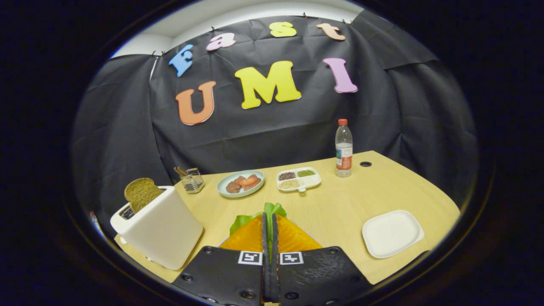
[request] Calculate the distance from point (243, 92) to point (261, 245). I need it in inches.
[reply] They're about 31.7 in apart.
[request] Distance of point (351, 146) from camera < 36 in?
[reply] yep
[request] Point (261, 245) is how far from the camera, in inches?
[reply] Its depth is about 3.1 in.
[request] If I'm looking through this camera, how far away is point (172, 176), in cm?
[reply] Its depth is about 77.6 cm.
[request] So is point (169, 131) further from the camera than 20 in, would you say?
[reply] yep
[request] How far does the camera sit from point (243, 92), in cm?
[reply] Estimated at 68.9 cm.
